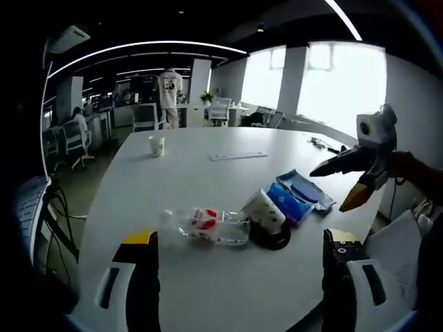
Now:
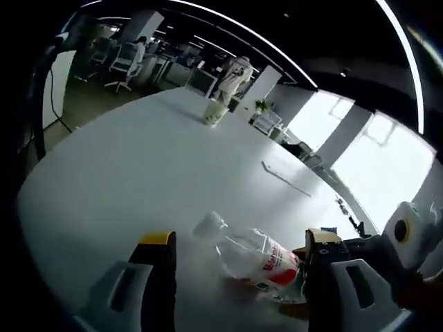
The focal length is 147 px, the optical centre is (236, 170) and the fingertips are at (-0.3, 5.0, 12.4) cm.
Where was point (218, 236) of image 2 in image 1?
[171, 219]
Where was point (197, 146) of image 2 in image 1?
[156, 177]
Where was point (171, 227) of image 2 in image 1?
[152, 230]
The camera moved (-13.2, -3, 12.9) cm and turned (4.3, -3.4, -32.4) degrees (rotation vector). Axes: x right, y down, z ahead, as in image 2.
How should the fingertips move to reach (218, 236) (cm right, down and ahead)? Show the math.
Same point in image 1: (171, 219)
Lens distortion: too large to triangulate
Depth by eye ≈ 13.0 cm
Right of the camera ≈ -1.7 cm
Down from the camera ≈ 6.3 cm
Offset = (right, down, depth) - fingertips = (-1.7, 6.3, 13.0) - (-0.3, 5.0, 12.4) = (-1.4, 1.3, 0.6) cm
Between the fingers? maybe
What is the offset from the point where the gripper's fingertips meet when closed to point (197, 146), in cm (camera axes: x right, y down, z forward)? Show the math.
Same point in image 1: (156, 177)
Lens distortion: too large to triangulate
Depth by eye ≈ 31.1 cm
Right of the camera ≈ -8.5 cm
Down from the camera ≈ -5.3 cm
Offset = (right, down, depth) - fingertips = (-8.5, -5.3, 31.1) - (-0.3, 5.0, 12.4) = (-8.2, -10.3, 18.7) cm
Between the fingers? no
